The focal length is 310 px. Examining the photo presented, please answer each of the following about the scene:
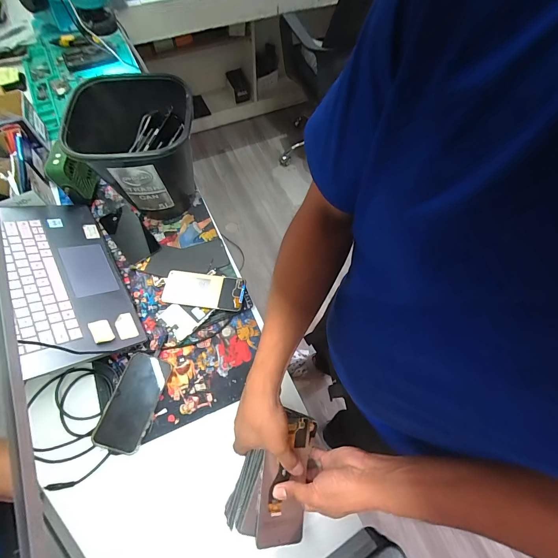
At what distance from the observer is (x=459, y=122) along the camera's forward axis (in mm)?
177

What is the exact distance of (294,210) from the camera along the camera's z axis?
6.254ft

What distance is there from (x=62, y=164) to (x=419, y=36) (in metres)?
0.666

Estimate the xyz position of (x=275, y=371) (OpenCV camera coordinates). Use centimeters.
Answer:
(-0.5, 11.7, 39.0)

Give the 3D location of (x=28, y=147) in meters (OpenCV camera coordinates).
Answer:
(-0.573, -0.302, 0.708)

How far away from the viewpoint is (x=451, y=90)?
0.572 feet

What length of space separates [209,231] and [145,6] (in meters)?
1.000

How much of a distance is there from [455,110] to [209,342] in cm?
51.6

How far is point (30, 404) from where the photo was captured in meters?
0.515

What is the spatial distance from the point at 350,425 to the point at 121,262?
37.80 inches

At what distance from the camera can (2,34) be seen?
97.4cm

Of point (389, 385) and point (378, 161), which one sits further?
point (389, 385)

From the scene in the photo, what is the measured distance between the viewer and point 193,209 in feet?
2.367

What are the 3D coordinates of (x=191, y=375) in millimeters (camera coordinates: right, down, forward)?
(-157, 174, 557)

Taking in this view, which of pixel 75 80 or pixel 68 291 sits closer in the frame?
pixel 68 291

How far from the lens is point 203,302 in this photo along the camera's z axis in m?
0.598

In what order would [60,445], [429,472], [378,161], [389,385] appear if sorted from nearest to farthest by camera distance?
[378,161] < [389,385] < [429,472] < [60,445]

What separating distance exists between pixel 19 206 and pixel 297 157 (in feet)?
4.930

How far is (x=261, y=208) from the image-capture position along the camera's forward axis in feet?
5.925

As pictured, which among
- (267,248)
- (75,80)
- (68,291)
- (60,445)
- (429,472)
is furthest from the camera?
(267,248)

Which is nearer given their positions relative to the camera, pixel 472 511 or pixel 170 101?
pixel 472 511

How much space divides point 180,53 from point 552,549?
1894 mm

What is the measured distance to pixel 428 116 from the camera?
0.191 metres
